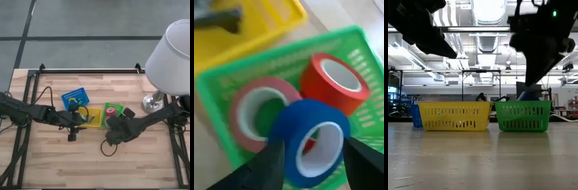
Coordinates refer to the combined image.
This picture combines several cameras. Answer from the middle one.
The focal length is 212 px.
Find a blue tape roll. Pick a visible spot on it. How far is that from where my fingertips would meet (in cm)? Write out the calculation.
Where the fingertips would meet: pixel (319, 148), depth ≈ 10.9 cm
Blue tape roll: pixel (296, 123), depth ≈ 13.0 cm
Forward = object depth - fingertip depth = 13.0 - 10.9 = 2.1 cm
Right of the fingertips ≈ -1.2 cm
Down from the fingertips ≈ -1.2 cm
Straight-line distance = √(forward² + right² + down²) = √(2.1² + (-1.2)² + (-1.2)²) = 2.7 cm
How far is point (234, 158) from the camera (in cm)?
13.2
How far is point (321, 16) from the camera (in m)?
0.252
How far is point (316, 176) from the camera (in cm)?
13.8
